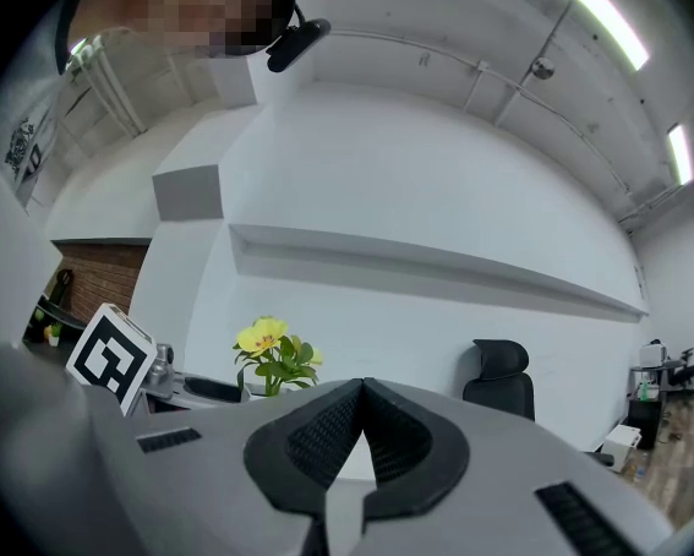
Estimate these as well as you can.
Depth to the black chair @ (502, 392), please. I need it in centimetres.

approx. 50.8 centimetres

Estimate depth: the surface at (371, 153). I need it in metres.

approx. 0.816 metres

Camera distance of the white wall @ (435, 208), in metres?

approx. 0.712 metres

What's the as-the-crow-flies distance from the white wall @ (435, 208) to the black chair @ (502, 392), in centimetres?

approx. 81.4 centimetres

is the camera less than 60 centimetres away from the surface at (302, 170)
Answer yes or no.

no

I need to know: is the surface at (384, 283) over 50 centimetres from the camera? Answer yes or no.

yes

